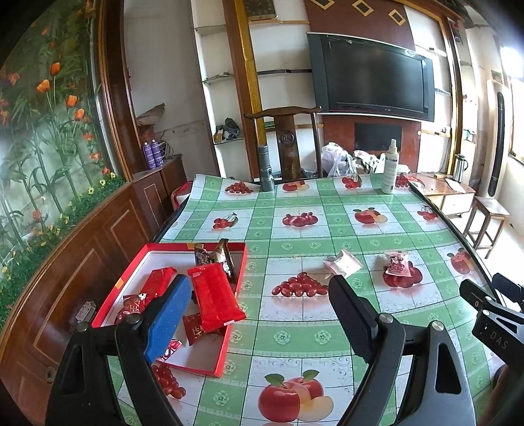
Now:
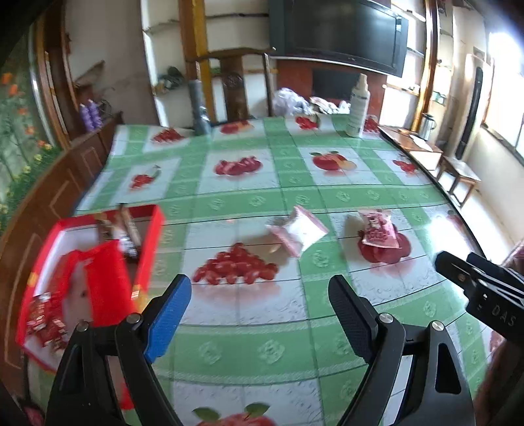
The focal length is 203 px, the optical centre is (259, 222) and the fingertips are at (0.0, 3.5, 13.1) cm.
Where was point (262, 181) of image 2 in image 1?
[318, 231]
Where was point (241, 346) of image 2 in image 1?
[303, 334]
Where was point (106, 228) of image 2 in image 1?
[207, 254]
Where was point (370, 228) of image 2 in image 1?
[391, 263]
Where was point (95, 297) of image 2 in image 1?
[203, 299]
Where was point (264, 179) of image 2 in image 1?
[320, 230]
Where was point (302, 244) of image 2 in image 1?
[345, 274]
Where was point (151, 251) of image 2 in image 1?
[242, 274]
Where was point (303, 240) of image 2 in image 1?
[346, 271]
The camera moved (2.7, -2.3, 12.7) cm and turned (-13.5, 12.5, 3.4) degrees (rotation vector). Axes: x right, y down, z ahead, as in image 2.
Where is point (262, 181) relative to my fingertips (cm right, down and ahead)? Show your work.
Match in image 1: (318, 231)
Lens distortion: too large to triangulate
Depth ≈ 32.7 cm
Right of the camera = (x - centre x) * depth / focal length = (262 - 259) * 32.7 / 203 = 0.5 cm
Down from the camera = (y - centre y) * depth / focal length = (181 - 222) * 32.7 / 203 = -6.6 cm
Offset = (right, down, depth) - fingertips = (0.5, -6.6, 32.7) - (0.0, 3.5, 13.1) = (0.5, -10.1, 19.6) cm
Between the fingers? no
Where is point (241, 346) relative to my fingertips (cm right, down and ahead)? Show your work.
Match in image 1: (303, 334)
Lens distortion: large, but it has little effect on this depth
With the camera's turn undone = (303, 334) rotated by (13.5, -12.5, -3.4) degrees = (260, 275)
Parallax in y = 275 - 346 = -71 px
Pixels from centre = 275 - 222 = 53 px
Depth = (focal length * move down - pixels from centre * move ahead) / parallax = (203 * (-2.3) - 53 * 12.7) / (-71) = (-466.9 - 673.1) / (-71) = -1140 / (-71) = 16.1 cm
Right of the camera ≈ -1.7 cm
Down from the camera ≈ 11.5 cm
Offset = (right, down, depth) - fingertips = (-1.7, 11.5, 16.1) - (0.0, 3.5, 13.1) = (-1.7, 8.0, 3.0) cm
Between the fingers? no
